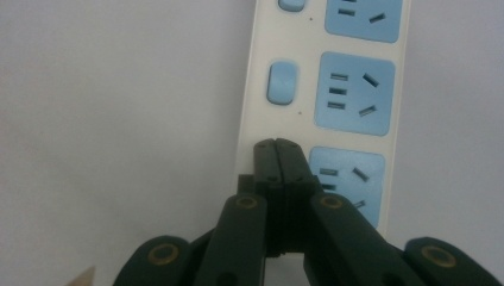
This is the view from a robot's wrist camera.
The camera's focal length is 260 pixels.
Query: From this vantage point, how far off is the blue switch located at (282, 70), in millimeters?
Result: Roughly 111 millimeters.
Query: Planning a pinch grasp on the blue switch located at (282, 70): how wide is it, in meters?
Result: Roughly 0.012 meters.
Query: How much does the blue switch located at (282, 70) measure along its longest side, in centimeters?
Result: Roughly 1.9 centimeters.
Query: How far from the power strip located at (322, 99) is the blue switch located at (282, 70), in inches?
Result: Roughly 0.9 inches.
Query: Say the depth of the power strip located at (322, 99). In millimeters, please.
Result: Roughly 113 millimeters.
